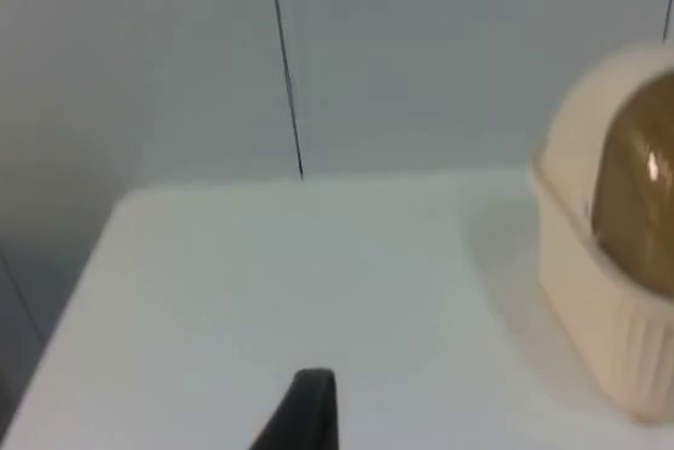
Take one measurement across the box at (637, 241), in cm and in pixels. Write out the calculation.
Actual size ≈ 27.0 cm
Endpoints: (637, 47), (637, 418)
Apparent size = 418 - 47 = 371 px
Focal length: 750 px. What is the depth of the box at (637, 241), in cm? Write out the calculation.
Depth = focal length * actual size / apparent size = 750 * 27.0 / 371 = 54.6 cm
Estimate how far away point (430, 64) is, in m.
0.801
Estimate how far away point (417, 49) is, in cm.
79.0
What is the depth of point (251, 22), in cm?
77.1
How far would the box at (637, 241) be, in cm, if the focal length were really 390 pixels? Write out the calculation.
Depth = focal length * actual size / apparent size = 390 * 27.0 / 371 = 28.4 cm
